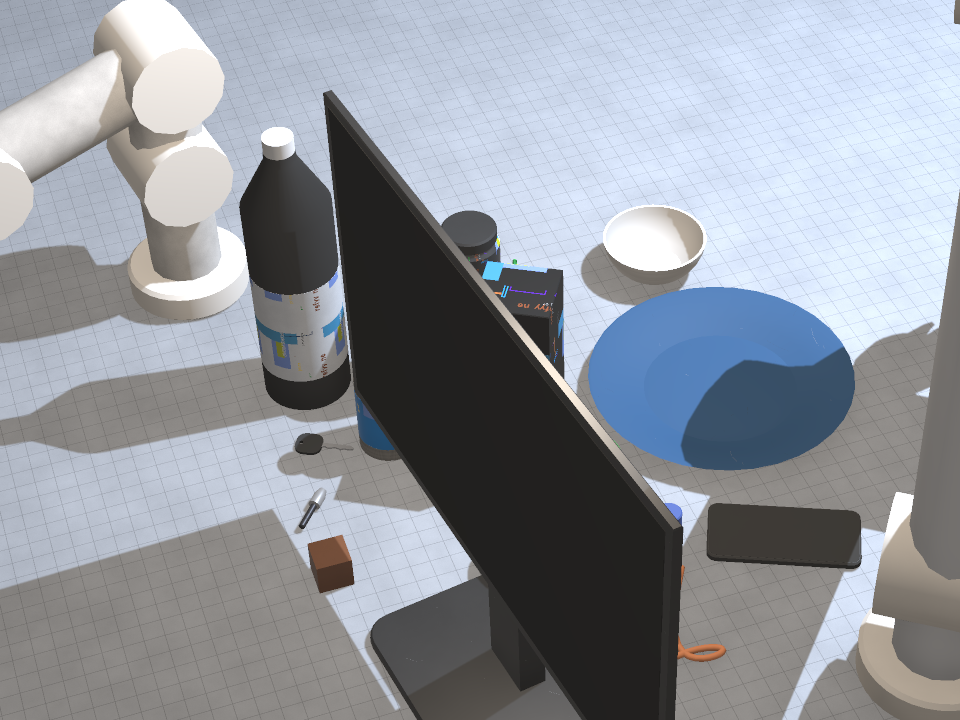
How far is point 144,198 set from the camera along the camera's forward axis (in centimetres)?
210.6

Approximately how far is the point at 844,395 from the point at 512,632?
1.567 ft

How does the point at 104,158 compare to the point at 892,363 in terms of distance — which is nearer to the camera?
the point at 892,363

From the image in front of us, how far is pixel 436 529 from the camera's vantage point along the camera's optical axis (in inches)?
78.76

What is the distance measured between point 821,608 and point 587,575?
43.9 centimetres

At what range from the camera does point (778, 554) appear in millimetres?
1951

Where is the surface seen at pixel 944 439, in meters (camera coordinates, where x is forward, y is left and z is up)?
(1.616, -0.356, -0.061)

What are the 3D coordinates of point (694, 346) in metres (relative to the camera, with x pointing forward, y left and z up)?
(2.167, -0.220, 0.014)

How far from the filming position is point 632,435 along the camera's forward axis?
2.06 metres

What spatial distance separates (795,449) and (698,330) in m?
0.20

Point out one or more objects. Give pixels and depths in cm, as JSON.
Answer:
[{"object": "phone", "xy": [784, 536], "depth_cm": 196.7}, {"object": "plate", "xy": [721, 378], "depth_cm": 213.1}]

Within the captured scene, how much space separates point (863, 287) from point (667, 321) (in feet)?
0.72

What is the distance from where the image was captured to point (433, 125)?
96.98 inches

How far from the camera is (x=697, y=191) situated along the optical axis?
2.36 m

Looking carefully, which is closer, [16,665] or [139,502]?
[16,665]

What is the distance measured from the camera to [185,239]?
7.168ft

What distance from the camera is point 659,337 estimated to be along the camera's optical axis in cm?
217.2

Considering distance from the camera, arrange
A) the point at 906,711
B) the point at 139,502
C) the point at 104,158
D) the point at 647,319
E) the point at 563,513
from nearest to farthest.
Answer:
the point at 563,513
the point at 906,711
the point at 139,502
the point at 647,319
the point at 104,158
